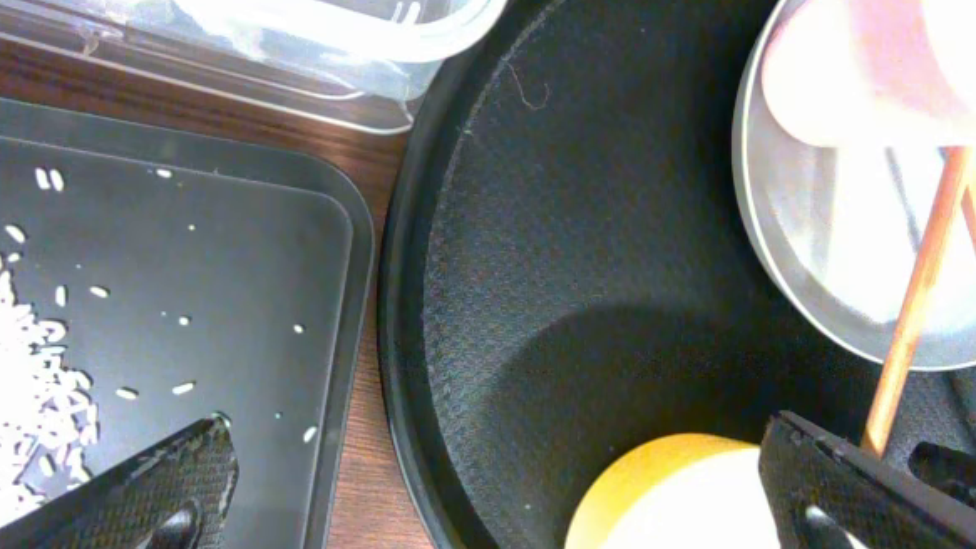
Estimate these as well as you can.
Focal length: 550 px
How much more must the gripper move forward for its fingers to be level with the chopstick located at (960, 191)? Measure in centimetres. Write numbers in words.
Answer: Twelve centimetres.
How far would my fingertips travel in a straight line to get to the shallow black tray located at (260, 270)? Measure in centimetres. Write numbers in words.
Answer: Thirteen centimetres.
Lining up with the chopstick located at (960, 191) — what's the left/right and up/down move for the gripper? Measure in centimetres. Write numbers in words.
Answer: Right: seventeen centimetres and up: zero centimetres.
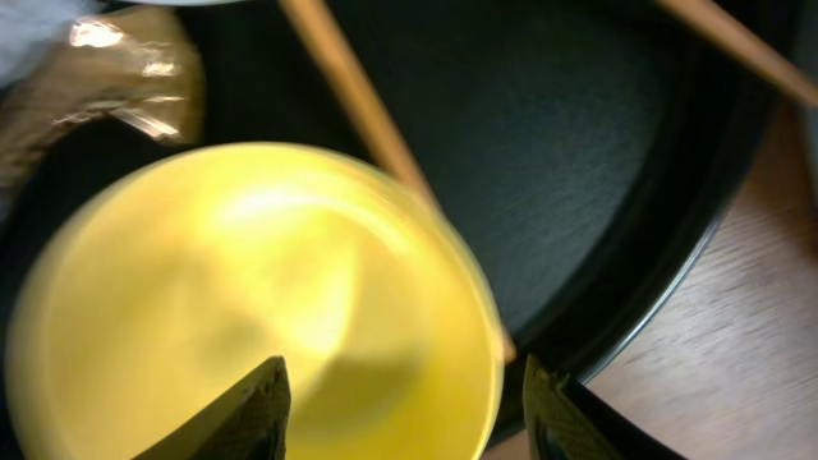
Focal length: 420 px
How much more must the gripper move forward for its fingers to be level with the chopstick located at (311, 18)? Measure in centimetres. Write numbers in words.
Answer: Six centimetres.
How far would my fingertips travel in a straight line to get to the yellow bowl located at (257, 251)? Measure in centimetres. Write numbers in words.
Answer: Seven centimetres.
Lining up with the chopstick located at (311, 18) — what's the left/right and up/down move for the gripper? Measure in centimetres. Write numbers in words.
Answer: Left: three centimetres and up: seven centimetres.
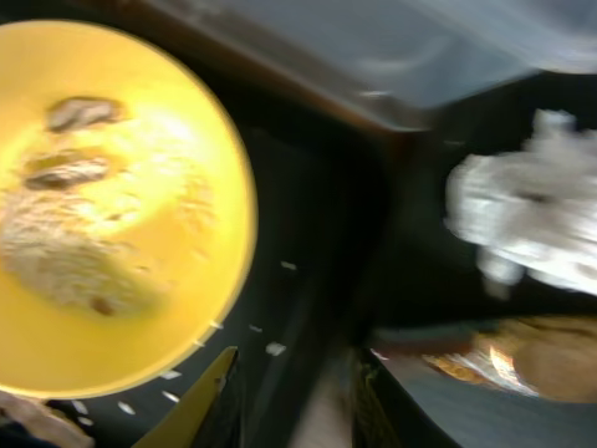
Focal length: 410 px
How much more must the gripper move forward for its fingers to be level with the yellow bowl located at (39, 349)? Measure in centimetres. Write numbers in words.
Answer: Four centimetres.
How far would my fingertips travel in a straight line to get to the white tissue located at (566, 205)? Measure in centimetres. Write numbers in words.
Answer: Twelve centimetres.
